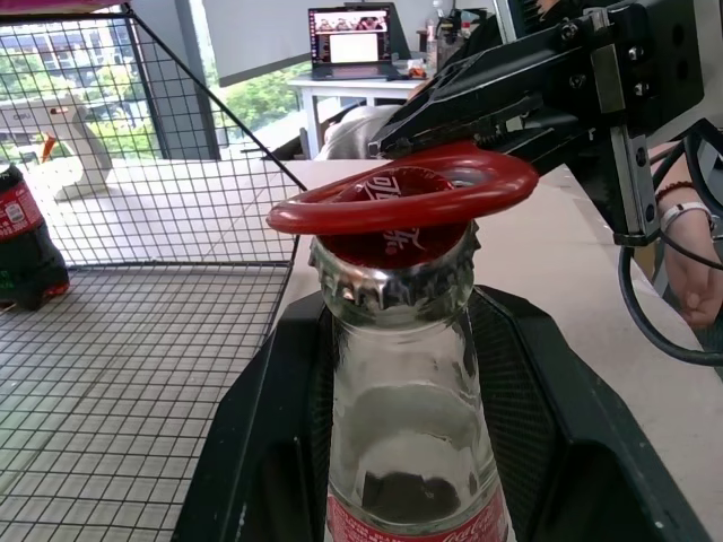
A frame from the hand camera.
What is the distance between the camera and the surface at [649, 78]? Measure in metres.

0.122 m

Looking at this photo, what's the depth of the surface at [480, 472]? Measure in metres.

0.102 m

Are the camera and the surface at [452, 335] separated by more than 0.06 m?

yes

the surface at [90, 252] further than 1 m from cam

no

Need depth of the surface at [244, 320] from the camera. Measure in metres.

0.333 m

